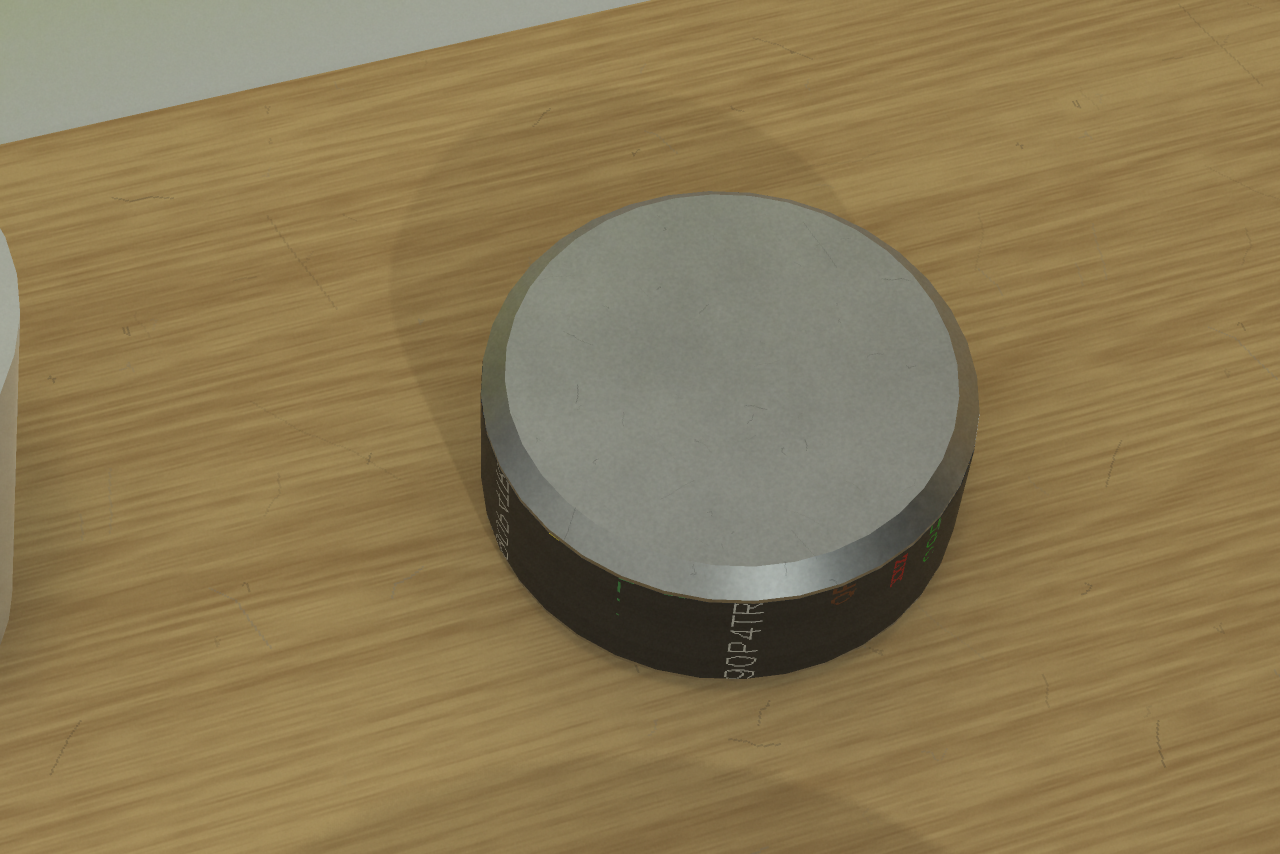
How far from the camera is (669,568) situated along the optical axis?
0.438m

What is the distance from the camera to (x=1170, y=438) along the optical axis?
49.7 centimetres

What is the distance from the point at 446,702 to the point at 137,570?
0.060 metres

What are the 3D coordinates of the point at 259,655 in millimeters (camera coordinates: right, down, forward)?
(-65, 39, 464)

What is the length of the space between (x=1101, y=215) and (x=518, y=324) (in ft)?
0.426

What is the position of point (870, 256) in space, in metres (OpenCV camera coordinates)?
(0.040, -0.030, 0.474)

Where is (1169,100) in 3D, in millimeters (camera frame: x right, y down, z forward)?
(106, -65, 544)

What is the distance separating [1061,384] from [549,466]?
0.110m

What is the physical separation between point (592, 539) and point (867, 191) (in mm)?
119

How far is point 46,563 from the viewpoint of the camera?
47.2 centimetres

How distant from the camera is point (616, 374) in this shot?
457 mm

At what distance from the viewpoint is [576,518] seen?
1.449 ft

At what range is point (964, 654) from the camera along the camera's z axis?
0.470 metres

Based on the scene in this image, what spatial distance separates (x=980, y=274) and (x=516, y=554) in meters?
0.113

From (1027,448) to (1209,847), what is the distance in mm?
83

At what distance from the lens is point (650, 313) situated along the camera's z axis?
0.465 meters

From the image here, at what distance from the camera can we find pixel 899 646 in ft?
1.543

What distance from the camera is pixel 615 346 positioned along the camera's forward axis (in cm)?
46.0
